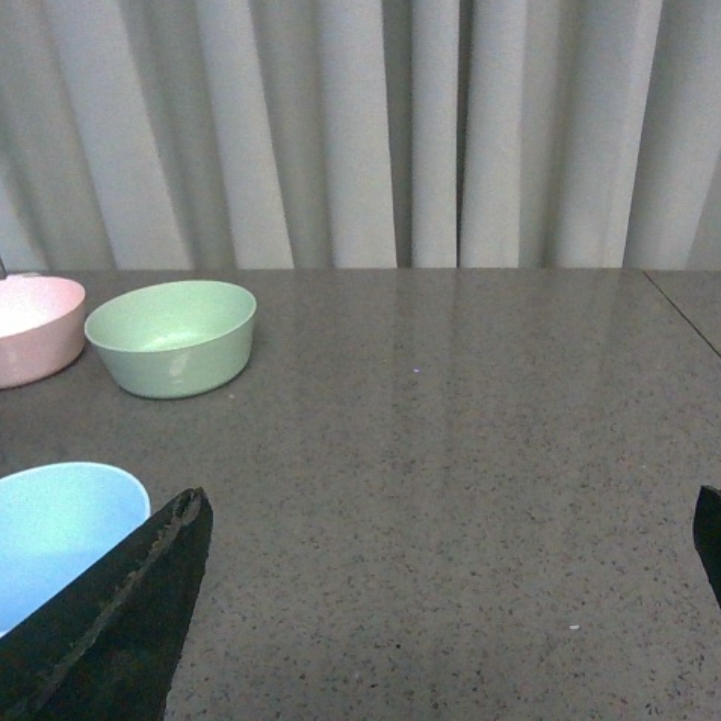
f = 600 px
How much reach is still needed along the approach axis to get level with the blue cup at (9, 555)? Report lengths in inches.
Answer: 3.4 in.
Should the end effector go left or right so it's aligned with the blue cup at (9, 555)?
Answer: Left.
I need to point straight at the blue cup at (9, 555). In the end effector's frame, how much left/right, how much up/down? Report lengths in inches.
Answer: Left: 6.0 in, down: 4.2 in.
